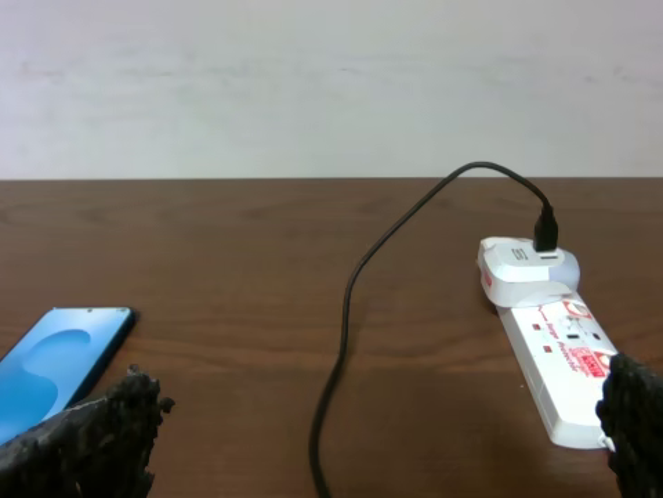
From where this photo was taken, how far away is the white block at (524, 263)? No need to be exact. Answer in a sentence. By my estimate, the white block at (524, 263) is 13 in from the camera.
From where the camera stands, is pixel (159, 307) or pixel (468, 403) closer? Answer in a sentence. In this photo, of pixel (159, 307) and pixel (468, 403), the one closer to the camera is pixel (468, 403).
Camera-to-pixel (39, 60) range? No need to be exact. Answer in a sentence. By my estimate, pixel (39, 60) is 22 in from the camera.
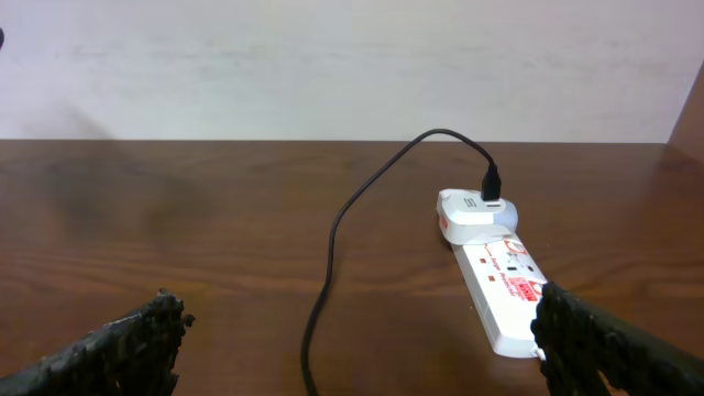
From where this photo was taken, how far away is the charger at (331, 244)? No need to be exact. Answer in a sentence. By my estimate, the charger at (331, 244) is 15 in from the camera.
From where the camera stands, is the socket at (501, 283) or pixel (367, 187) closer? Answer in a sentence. In this photo, of the socket at (501, 283) and pixel (367, 187), the one closer to the camera is the socket at (501, 283).
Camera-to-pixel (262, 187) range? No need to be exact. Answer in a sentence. By my estimate, pixel (262, 187) is 19 in from the camera.
